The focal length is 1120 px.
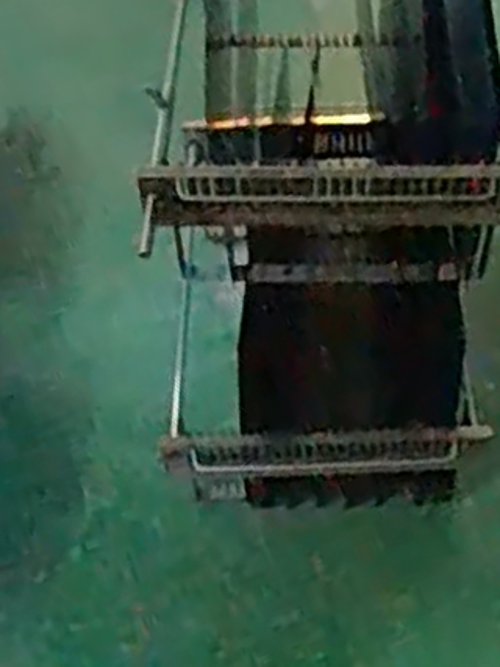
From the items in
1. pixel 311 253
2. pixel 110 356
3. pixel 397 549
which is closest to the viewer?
pixel 311 253

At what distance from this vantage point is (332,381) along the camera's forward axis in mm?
1478

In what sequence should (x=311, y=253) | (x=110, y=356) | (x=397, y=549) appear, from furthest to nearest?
(x=110, y=356) → (x=397, y=549) → (x=311, y=253)

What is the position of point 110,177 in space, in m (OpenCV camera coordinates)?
(-0.252, -0.283, 2.037)

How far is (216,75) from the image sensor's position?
1.74m

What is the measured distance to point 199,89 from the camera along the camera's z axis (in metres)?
1.76

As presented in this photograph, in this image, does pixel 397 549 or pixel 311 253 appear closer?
pixel 311 253

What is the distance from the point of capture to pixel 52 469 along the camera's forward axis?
1.77 m

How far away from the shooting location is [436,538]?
5.487ft

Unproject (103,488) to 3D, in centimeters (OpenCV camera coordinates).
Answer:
(-21.8, 22.9, 176.1)

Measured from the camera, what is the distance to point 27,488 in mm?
1756

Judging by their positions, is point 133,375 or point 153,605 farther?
point 133,375

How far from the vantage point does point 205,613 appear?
1722mm

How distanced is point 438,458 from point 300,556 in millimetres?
313

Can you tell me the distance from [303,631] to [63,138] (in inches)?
37.49

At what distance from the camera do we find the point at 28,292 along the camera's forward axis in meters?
1.95

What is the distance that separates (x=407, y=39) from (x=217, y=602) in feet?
2.88

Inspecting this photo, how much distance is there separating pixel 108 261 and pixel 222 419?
41.4 cm

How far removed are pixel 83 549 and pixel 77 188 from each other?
65.0 centimetres

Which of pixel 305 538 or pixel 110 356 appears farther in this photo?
pixel 110 356

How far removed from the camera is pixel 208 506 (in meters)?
1.73

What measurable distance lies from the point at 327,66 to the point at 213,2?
21.1cm

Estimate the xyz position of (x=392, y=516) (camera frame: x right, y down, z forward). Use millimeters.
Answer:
(212, 266, 1688)
